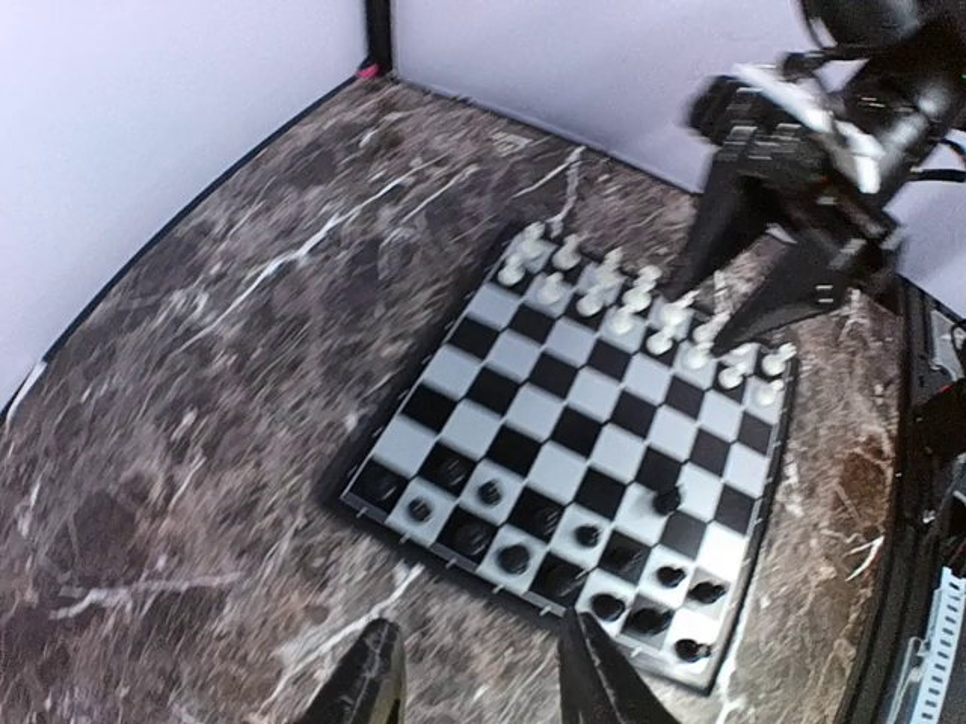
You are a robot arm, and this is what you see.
gripper advance to level with the black pawn at (669, 573) (metres): 0.150
TCP aim correction toward the small pawn at (568, 255) (metres; count right and down as positive): +0.075, -0.001
the black pawn at (669, 573) left/right from fingers (metres; count right as positive): +0.121
